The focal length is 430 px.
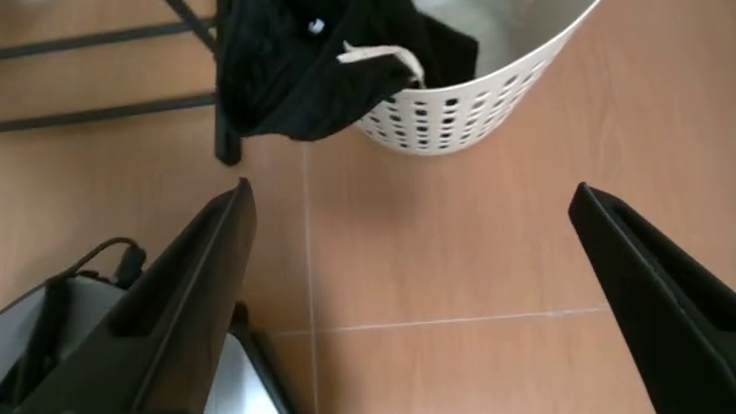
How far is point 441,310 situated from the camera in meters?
0.69

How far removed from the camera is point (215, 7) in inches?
34.50

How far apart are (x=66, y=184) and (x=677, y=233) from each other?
108.6cm

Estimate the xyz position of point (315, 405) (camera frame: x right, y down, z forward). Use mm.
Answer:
(-82, 316, 680)

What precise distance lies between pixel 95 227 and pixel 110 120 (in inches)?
8.34

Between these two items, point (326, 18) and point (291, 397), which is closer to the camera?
point (326, 18)

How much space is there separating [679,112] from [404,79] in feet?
1.82

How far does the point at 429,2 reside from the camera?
775 millimetres

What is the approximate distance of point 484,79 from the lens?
1.346ft

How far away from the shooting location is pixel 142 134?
83.9 centimetres

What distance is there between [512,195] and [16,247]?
91.2cm

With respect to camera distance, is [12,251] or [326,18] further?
[12,251]

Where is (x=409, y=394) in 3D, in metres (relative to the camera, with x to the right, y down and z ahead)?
(0.066, 0.293, 0.663)

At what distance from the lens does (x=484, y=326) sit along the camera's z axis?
0.67 meters

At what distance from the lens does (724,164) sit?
669 millimetres

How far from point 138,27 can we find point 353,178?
56.2 cm

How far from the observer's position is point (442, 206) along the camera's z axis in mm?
721

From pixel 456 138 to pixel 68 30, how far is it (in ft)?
2.80

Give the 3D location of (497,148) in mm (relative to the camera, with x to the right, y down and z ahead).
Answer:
(221, -98, 727)

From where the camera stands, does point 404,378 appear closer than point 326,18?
No

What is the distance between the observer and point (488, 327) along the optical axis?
2.193 ft
